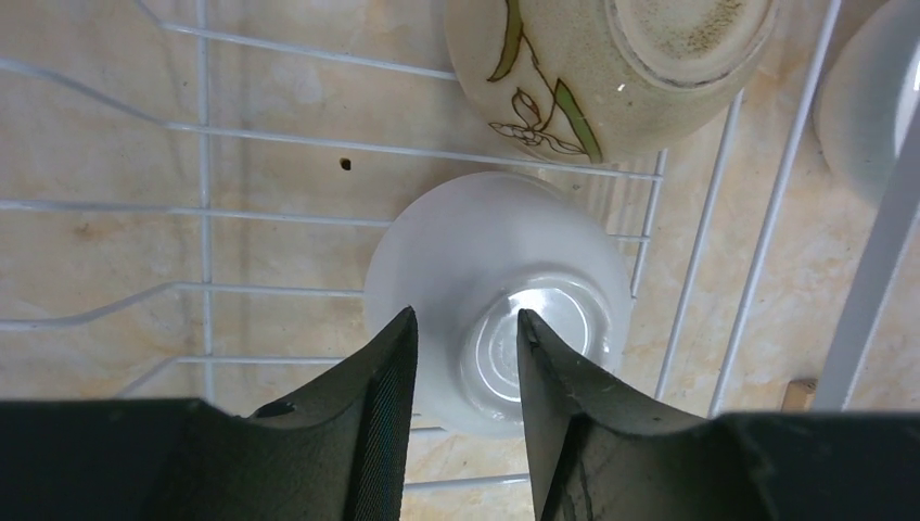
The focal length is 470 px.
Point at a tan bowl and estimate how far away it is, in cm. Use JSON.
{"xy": [596, 76], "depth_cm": 13.5}
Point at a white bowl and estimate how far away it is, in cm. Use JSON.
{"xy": [489, 250], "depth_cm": 15.4}
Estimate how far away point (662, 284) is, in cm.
26.4
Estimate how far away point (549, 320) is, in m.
0.159
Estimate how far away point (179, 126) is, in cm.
18.3
